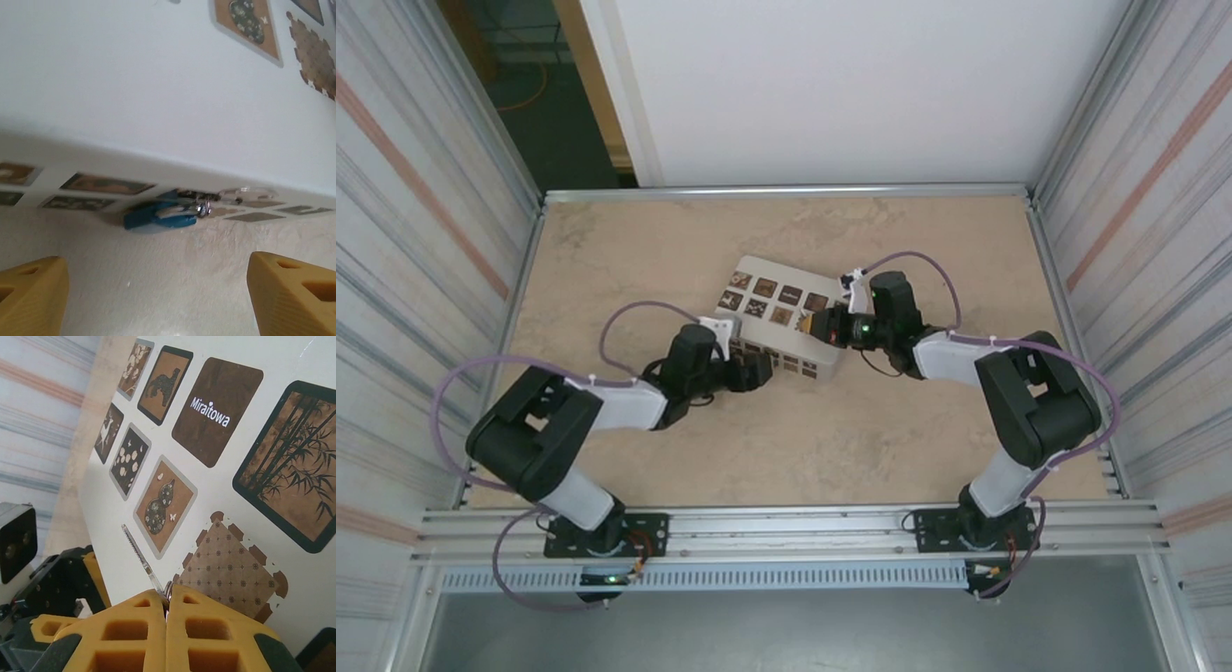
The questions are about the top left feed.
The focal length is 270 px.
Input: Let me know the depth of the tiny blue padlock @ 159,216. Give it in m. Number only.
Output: 0.113
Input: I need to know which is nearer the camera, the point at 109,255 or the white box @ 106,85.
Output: white box @ 106,85
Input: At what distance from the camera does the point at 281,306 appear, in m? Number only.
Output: 0.073
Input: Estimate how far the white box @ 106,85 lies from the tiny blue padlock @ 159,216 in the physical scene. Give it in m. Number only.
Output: 0.069
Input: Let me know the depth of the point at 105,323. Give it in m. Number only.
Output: 0.119
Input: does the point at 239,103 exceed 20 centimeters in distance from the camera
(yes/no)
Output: no
